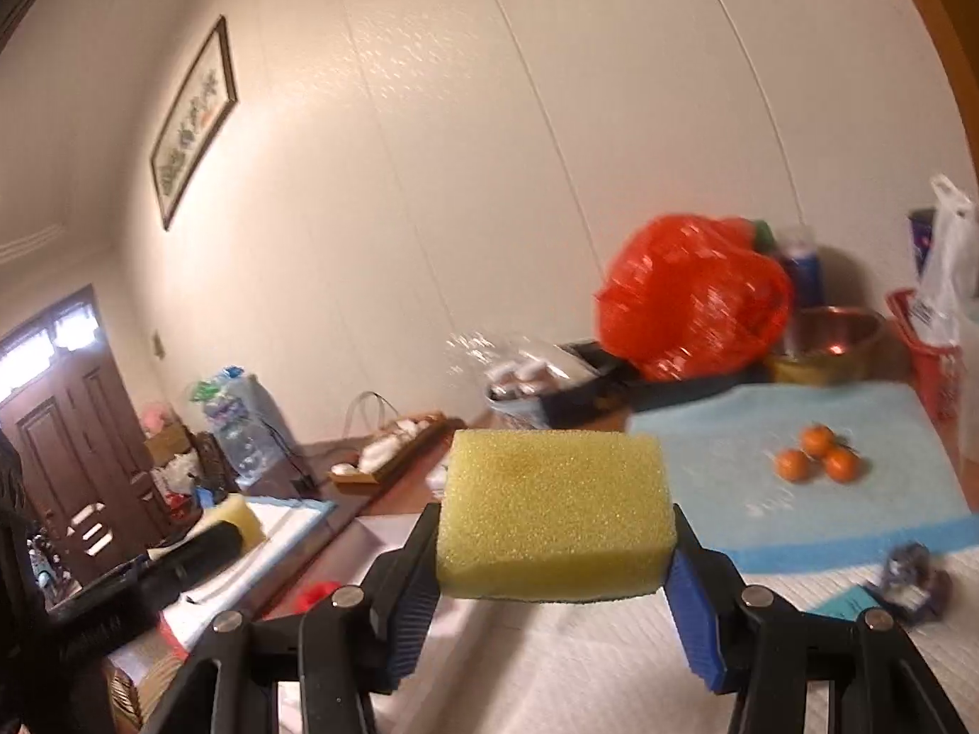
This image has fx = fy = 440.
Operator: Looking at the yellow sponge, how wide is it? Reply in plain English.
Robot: Approximately 5.7 cm.
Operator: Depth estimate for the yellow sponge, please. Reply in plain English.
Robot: Somewhere near 10.2 cm.
